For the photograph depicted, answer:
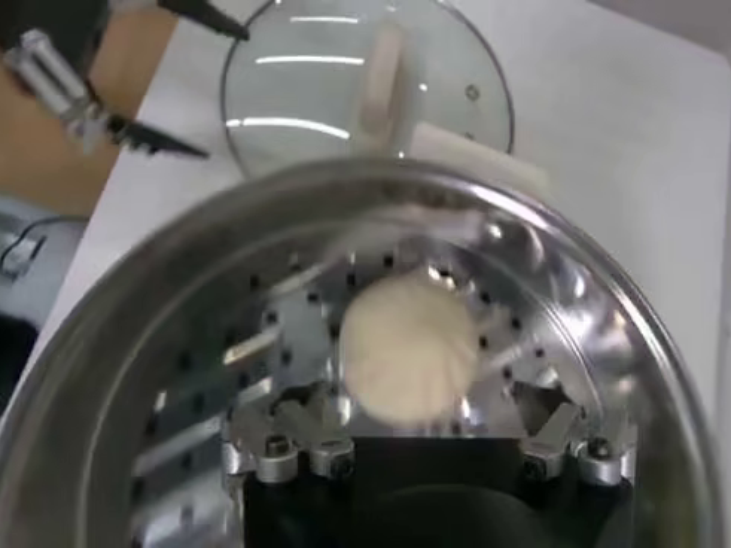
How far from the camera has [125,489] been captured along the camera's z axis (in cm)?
24.2

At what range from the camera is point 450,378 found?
0.774ft

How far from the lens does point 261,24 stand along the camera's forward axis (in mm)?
476

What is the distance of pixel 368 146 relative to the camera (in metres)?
0.440

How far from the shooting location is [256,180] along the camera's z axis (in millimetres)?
213

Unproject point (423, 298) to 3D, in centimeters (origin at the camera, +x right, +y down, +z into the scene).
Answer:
(3.0, 1.2, 24.6)

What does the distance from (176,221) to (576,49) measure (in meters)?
0.497

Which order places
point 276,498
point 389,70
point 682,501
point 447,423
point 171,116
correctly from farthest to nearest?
point 171,116 > point 389,70 > point 447,423 > point 682,501 > point 276,498

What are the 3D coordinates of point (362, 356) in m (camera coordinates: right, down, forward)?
(-0.001, 0.041, 0.240)

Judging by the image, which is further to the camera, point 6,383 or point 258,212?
point 6,383

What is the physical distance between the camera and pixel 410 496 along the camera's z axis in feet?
0.436

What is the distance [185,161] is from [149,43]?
1.045 m

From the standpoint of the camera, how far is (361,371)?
240 millimetres

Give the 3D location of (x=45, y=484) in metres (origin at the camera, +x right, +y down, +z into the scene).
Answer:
(-0.126, 0.083, 0.199)

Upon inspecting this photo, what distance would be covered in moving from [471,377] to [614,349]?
7.7 cm

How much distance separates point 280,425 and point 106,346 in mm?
98

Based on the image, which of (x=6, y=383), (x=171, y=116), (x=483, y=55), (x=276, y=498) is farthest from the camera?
(x=6, y=383)

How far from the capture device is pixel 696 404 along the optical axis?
0.696ft

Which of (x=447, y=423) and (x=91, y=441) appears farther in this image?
(x=447, y=423)

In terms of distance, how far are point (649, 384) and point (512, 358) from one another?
76 millimetres

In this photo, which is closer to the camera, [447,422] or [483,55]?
[447,422]

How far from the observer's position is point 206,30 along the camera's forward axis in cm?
47.1

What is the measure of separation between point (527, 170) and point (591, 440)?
0.151 m
